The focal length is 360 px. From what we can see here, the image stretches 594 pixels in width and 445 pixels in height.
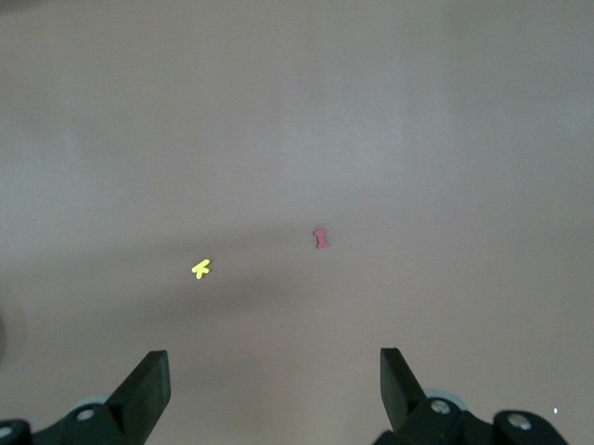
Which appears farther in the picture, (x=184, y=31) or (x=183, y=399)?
(x=183, y=399)

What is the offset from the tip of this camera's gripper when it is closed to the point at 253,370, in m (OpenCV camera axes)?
(-0.070, 0.201, 0.472)

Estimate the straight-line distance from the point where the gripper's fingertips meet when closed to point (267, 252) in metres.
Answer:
0.451

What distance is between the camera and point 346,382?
2.101 feet

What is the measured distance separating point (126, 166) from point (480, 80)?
1.968 ft

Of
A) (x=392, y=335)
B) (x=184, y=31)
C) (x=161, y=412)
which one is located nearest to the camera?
(x=161, y=412)

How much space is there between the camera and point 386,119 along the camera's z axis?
1.936ft

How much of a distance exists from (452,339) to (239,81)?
0.574 meters

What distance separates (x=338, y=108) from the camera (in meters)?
0.588

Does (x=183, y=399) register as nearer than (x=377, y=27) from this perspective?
No

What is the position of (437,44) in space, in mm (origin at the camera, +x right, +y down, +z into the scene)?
(225, -291, 578)

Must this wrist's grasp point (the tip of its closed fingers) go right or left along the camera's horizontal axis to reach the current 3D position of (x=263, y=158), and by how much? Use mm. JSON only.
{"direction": "left", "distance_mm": 49}

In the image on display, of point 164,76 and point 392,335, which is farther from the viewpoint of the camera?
point 392,335

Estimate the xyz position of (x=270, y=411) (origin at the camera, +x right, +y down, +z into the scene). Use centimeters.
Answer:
(-5.2, 33.9, 64.5)

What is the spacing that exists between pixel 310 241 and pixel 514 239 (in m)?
0.352

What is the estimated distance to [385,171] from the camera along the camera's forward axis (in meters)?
0.600

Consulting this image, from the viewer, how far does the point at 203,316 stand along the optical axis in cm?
62.4

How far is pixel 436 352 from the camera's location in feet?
2.087

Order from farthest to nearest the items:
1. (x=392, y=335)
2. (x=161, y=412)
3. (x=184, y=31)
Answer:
1. (x=392, y=335)
2. (x=184, y=31)
3. (x=161, y=412)

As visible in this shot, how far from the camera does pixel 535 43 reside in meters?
0.579

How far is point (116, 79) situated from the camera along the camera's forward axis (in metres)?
0.576

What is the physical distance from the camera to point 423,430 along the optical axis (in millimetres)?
94

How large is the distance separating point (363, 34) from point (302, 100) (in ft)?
0.471

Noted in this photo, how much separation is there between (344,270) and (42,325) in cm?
53.6

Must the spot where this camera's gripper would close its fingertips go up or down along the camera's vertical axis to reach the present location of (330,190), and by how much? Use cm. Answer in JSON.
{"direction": "up", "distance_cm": 11.6}

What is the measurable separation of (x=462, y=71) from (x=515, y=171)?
188 millimetres

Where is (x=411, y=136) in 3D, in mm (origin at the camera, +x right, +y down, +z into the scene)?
(186, -145, 594)
